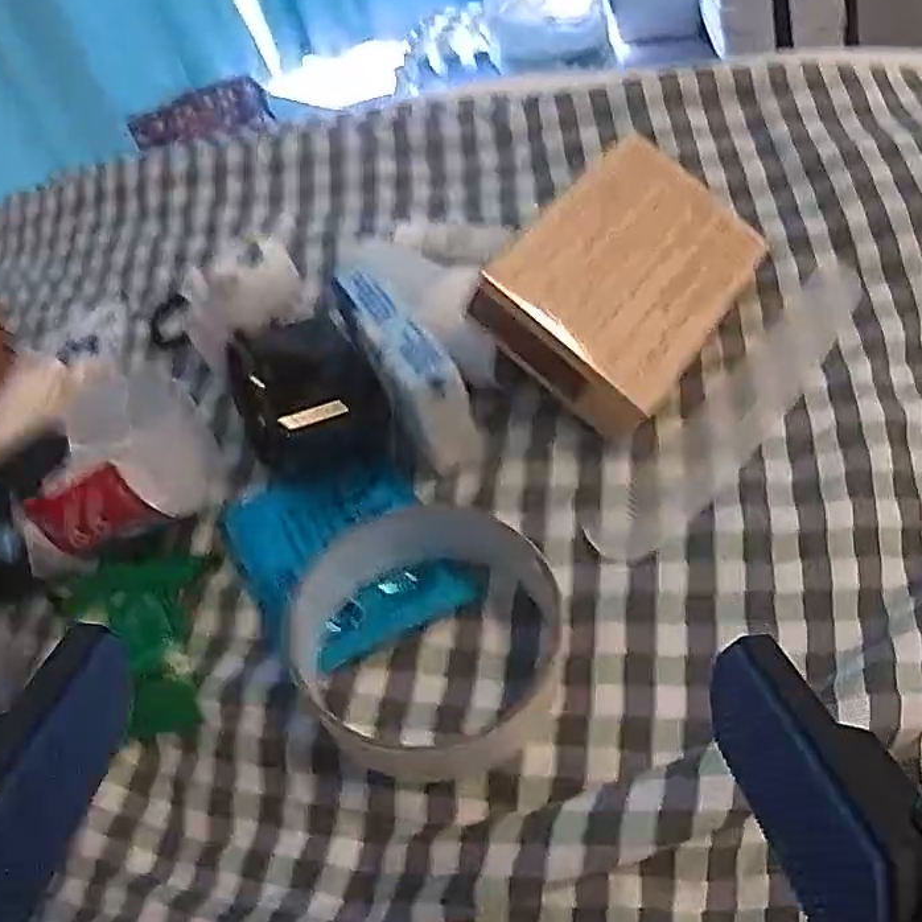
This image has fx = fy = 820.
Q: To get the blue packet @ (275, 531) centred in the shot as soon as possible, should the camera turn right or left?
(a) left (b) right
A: (a) left
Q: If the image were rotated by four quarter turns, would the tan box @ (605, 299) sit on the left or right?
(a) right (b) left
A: (a) right
